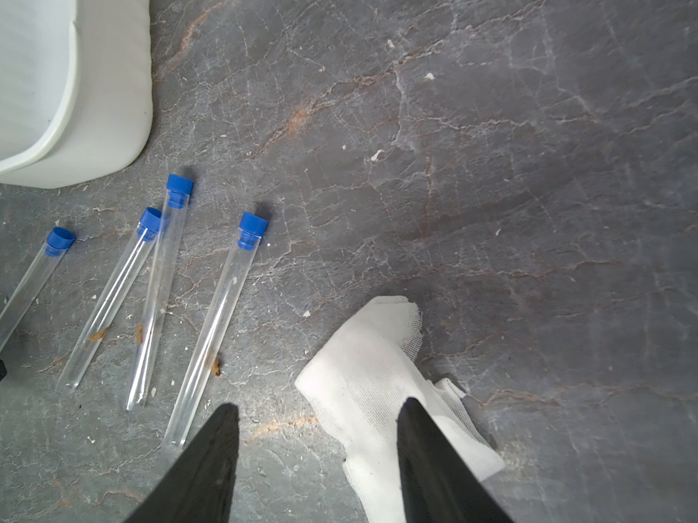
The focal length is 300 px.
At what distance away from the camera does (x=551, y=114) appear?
0.517 feet

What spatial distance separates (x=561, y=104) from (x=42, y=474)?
0.436 m

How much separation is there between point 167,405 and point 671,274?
286 millimetres

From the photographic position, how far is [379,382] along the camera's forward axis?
0.146 meters

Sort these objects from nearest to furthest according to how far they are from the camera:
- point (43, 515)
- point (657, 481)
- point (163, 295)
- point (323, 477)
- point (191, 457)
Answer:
point (191, 457) → point (657, 481) → point (323, 477) → point (163, 295) → point (43, 515)

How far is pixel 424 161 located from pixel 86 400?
297 millimetres

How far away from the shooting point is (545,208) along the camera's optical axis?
15.7cm

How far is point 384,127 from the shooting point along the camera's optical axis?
175mm

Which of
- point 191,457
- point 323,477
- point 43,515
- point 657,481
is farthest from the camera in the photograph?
point 43,515

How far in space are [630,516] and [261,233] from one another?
0.213m

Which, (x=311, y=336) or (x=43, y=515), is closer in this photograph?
(x=311, y=336)

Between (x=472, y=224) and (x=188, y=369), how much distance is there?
19.7 cm

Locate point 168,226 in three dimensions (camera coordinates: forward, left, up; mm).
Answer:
(201, 129, 23)

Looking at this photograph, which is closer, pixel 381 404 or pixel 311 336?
pixel 381 404

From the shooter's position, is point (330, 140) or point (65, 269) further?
point (65, 269)

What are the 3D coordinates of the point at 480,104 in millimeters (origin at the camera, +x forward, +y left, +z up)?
(164, -67, 76)

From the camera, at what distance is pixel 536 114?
0.159 m

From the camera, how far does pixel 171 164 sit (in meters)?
0.209

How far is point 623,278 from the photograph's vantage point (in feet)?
0.492

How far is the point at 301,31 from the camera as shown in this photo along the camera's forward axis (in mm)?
188

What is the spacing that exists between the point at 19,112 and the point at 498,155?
374 millimetres

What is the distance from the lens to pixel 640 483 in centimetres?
14.7

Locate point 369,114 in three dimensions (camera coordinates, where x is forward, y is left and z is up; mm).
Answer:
(177, -11, 80)
